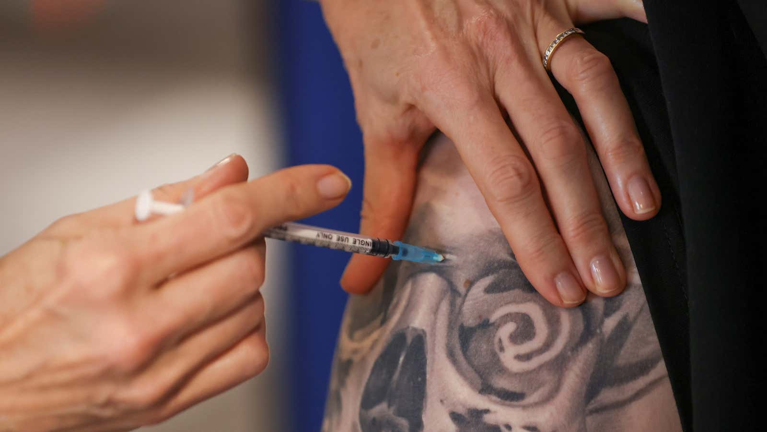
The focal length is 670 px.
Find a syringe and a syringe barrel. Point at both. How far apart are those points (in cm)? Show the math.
Syringe: pixel (308, 234), depth ~ 25.8 cm
Syringe barrel: pixel (332, 239), depth ~ 26.3 cm
Gap in the image plane ~ 0.9 cm
Depth gap = 26.3 - 25.8 = 0.5 cm
Total distance = sqrt(gap in the image plane**2 + depth gap**2) = sqrt(0.9**2 + 0.5**2) = 1.0 cm
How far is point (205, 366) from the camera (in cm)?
25.4
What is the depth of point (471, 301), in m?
0.28
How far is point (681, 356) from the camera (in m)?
0.24
